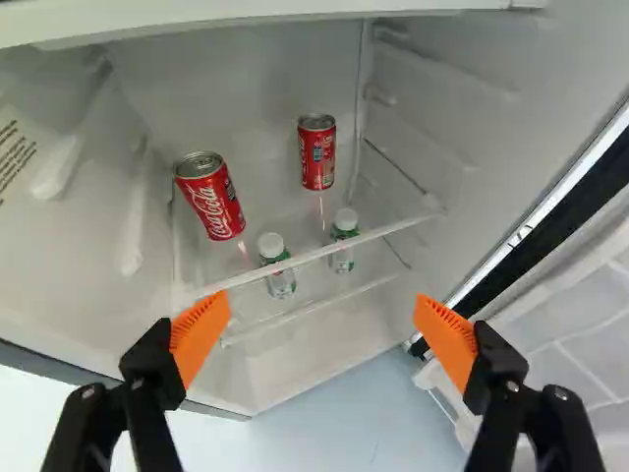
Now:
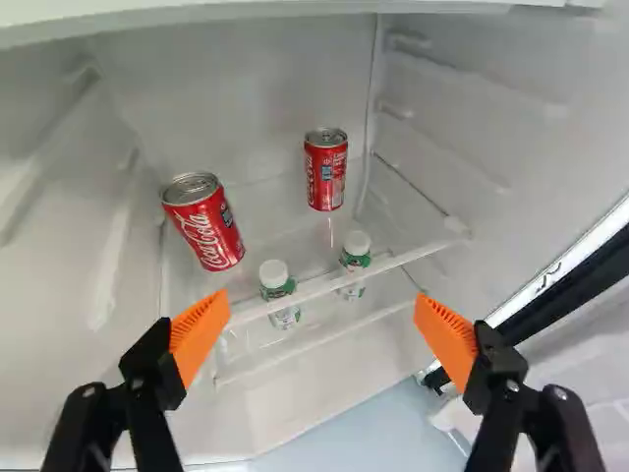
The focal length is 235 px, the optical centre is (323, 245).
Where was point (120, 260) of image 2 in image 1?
[142, 224]
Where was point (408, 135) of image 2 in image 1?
[393, 120]
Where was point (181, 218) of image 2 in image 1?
[192, 191]
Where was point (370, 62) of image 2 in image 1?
[358, 51]
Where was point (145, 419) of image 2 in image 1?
on the gripper
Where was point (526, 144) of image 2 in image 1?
[487, 127]
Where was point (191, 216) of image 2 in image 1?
[200, 189]
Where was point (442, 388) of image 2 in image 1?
[425, 355]
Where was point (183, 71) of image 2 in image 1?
[186, 60]
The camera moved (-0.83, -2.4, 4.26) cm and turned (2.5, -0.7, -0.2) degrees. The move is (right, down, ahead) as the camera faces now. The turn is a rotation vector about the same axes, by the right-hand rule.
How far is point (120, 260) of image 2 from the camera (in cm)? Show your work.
In image 1: (142, 224)
Lens distortion: small
Without the rotation = (142, 224) rotated by (-2.5, 0.7, 0.2) degrees = (147, 234)
Disparity in x = 147 - 120 = 27 px
Pixels from centre = 147 - 323 = -176 px
Depth = (focal length · move right - pixels from centre · move ahead) / disparity = (235 · (-0.83) - (-176) · 4.26) / 27 = (-195.05 - (-749.76)) / 27 = 554.71 / 27 = 20.5 cm
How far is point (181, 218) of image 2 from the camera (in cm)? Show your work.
In image 1: (192, 191)
Lens distortion: small
Without the rotation = (192, 191) rotated by (-2.5, 0.7, 0.2) degrees = (197, 202)
Disparity in x = 197 - 181 = 16 px
Pixels from centre = 197 - 323 = -126 px
Depth = (focal length · move right - pixels from centre · move ahead) / disparity = (235 · (-0.83) - (-126) · 4.26) / 16 = (-195.05 - (-536.76)) / 16 = 341.71 / 16 = 21.4 cm
